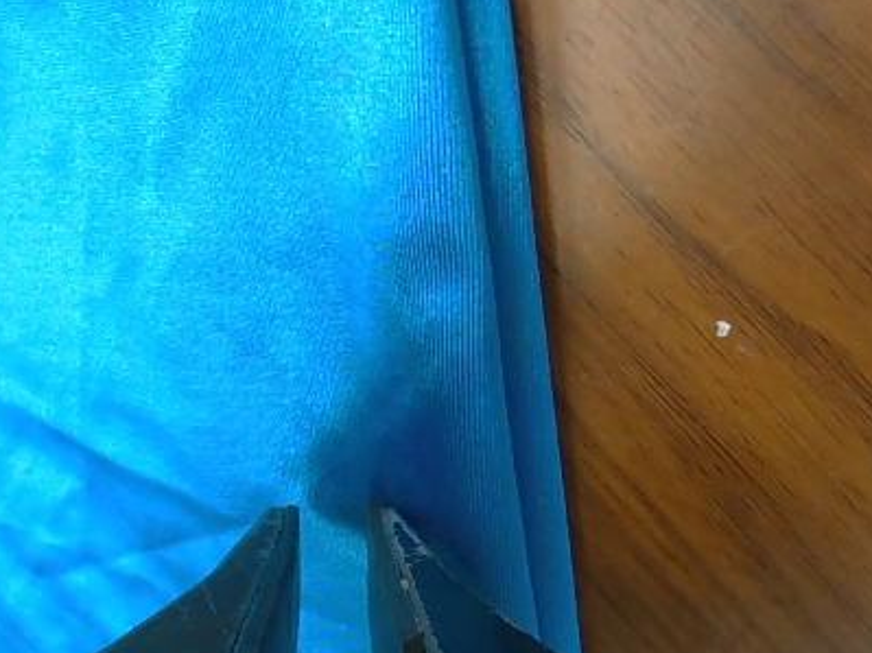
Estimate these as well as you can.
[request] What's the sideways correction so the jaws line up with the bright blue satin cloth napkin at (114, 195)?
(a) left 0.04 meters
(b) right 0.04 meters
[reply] a
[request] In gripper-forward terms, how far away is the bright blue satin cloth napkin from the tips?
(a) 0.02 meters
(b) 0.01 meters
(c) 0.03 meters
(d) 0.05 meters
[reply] d
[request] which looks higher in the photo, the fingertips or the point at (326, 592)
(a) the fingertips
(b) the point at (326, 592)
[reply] a
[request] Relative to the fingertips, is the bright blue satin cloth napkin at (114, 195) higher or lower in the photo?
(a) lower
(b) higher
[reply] b
